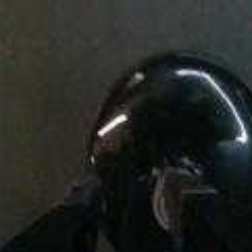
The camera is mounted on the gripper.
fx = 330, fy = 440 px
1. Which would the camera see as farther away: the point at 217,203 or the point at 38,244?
point at 217,203
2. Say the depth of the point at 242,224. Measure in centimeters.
9.4
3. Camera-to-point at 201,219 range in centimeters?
10.1
